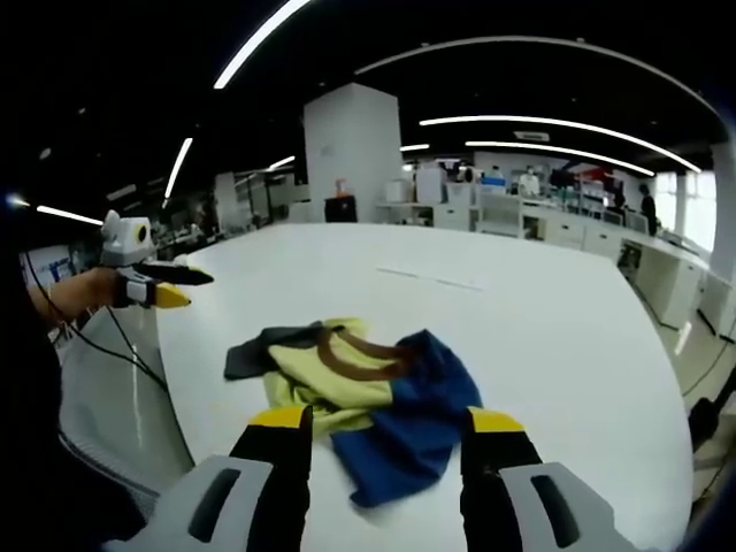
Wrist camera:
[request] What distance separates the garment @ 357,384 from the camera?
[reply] around 25 centimetres
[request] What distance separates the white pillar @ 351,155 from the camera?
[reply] around 278 centimetres
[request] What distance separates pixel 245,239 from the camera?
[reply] around 138 centimetres
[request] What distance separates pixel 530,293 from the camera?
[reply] around 45 centimetres
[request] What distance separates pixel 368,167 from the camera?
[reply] around 302 centimetres
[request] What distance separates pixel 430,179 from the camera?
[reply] around 241 centimetres
